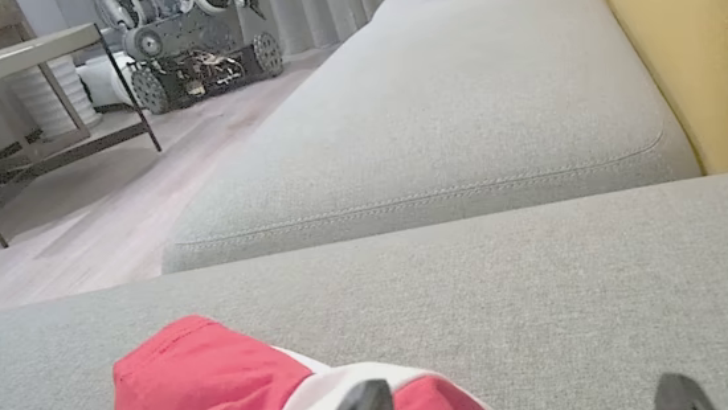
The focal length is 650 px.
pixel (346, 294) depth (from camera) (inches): 15.1
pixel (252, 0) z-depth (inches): 139.0
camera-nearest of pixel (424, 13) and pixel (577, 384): pixel (577, 384)
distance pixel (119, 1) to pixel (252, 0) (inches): 25.9
